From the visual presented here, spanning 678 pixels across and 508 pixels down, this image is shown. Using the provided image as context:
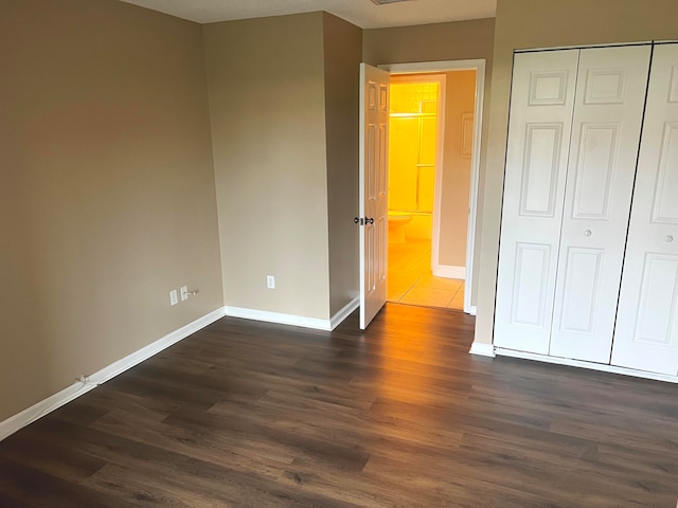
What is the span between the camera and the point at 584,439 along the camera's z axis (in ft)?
8.29

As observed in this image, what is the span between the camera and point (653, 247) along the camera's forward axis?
9.60ft

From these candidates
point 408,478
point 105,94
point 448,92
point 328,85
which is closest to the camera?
point 408,478

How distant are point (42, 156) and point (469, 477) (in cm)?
278

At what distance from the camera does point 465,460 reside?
7.78ft

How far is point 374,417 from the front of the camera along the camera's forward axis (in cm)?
274

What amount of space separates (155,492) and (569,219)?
9.17 ft

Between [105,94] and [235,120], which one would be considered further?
[235,120]

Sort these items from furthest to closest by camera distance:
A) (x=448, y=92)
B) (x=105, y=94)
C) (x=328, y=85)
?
(x=448, y=92)
(x=328, y=85)
(x=105, y=94)

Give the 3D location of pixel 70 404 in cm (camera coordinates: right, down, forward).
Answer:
(-161, 91, 289)

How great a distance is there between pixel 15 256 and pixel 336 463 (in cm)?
200

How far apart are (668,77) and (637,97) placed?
0.17 meters

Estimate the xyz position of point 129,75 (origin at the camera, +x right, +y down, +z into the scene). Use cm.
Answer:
(-136, -116, 313)

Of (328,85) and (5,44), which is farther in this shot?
(328,85)

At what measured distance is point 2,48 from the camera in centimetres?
241

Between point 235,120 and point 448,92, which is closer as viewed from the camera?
point 235,120

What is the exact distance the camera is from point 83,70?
283 centimetres

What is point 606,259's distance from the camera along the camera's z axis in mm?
3047

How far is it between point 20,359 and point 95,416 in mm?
517

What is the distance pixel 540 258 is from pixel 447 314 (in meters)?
1.26

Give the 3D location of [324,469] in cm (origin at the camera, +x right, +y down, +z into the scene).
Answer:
(-7, 104, 232)

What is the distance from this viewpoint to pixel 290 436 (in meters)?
2.58

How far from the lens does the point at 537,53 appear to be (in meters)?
2.90
